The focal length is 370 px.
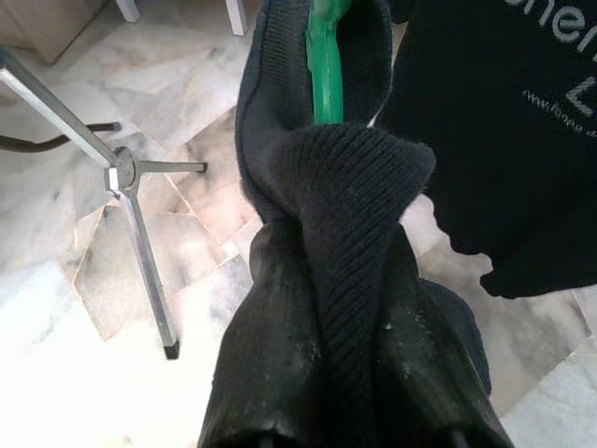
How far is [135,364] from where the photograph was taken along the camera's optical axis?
74.7 cm

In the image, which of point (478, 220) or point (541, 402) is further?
point (541, 402)

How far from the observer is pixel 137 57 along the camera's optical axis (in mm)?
1172

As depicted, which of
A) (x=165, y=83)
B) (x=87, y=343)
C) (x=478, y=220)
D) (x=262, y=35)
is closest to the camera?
(x=262, y=35)

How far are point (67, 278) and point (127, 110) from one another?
50.4cm

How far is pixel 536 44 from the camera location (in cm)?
34.3

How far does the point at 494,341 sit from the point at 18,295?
1.017 metres

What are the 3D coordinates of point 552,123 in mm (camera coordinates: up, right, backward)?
(106, 262, -380)

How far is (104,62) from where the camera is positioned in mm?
1176

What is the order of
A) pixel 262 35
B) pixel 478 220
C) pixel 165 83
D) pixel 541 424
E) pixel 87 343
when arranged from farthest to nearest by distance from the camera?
pixel 165 83 → pixel 87 343 → pixel 541 424 → pixel 478 220 → pixel 262 35

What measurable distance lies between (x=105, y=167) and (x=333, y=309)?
608 mm

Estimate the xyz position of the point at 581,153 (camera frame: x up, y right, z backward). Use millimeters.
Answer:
(74, 288, -374)

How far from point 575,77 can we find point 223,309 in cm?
67.4

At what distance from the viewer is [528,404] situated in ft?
2.194

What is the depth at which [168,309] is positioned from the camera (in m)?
0.719

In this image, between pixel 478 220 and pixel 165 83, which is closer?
pixel 478 220

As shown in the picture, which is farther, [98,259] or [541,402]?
[98,259]

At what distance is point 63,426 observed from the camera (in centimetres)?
71.4

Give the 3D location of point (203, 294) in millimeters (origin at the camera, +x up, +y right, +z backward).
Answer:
(-145, -200, -795)

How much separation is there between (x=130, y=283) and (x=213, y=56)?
735mm

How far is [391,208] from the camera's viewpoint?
5.9 centimetres

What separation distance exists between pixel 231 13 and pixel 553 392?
4.015 feet

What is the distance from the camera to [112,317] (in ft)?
2.594
